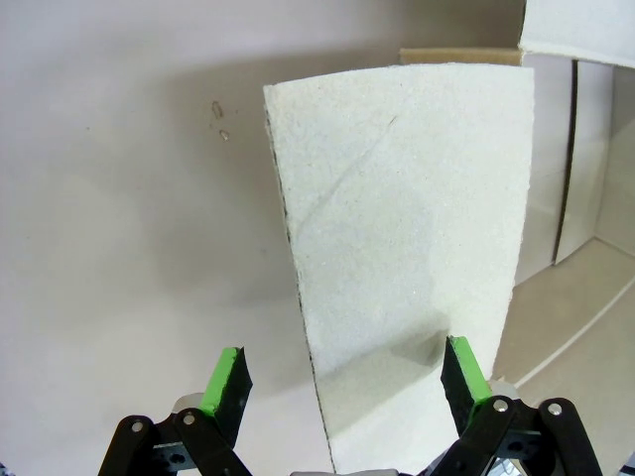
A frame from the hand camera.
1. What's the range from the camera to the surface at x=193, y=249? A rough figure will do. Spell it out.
two hundred eight millimetres
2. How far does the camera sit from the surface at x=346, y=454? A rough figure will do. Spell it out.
one hundred forty-six millimetres
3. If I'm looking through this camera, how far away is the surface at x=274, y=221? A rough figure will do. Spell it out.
two hundred twenty millimetres
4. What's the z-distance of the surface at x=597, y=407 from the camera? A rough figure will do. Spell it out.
two hundred seventeen millimetres
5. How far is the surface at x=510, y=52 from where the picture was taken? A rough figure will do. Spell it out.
one hundred twenty-seven millimetres
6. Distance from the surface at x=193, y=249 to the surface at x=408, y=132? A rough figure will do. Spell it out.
one hundred fifty-three millimetres
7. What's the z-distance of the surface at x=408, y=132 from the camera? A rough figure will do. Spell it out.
ninety-eight millimetres
